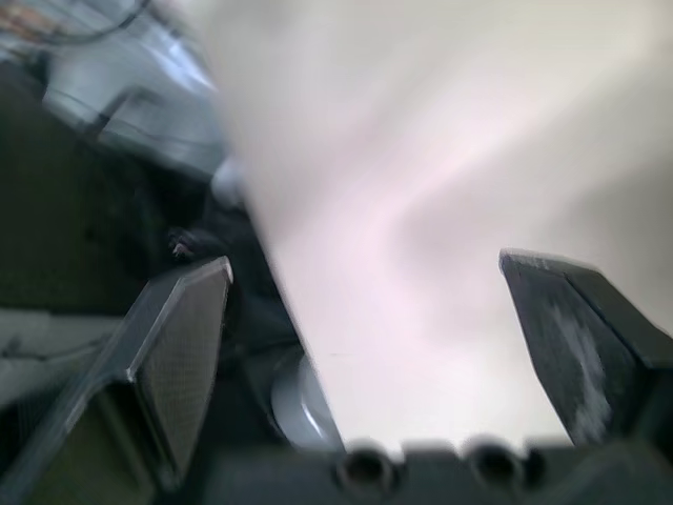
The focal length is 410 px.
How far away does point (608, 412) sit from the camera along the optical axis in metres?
0.07

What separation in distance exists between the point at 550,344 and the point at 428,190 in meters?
0.12

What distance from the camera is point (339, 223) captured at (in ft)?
0.71

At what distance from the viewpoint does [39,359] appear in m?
0.20

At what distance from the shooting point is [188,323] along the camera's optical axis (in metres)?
0.08

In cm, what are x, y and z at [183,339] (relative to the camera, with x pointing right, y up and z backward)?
(-2.8, -1.6, -7.4)

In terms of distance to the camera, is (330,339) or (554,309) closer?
(554,309)

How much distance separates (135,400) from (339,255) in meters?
0.16

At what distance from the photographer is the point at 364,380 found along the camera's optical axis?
0.627ft

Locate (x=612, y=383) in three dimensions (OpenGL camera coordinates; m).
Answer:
(0.044, -0.021, -0.064)

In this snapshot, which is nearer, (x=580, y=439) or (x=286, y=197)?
(x=580, y=439)

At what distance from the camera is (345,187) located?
0.22m

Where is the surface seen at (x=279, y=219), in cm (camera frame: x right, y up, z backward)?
(-3.4, 1.9, -24.3)

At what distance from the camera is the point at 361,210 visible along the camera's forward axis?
0.21 metres

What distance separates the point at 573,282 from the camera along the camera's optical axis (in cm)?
7.4

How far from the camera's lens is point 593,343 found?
6.7 cm

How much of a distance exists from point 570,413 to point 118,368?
0.08 m

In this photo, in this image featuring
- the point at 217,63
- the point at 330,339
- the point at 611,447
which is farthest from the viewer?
the point at 217,63

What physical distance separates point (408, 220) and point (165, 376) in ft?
0.48

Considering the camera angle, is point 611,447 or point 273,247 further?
point 273,247

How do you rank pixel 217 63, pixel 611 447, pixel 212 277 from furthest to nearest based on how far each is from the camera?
1. pixel 217 63
2. pixel 212 277
3. pixel 611 447

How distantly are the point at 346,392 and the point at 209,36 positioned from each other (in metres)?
0.29

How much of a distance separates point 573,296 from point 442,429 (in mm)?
111
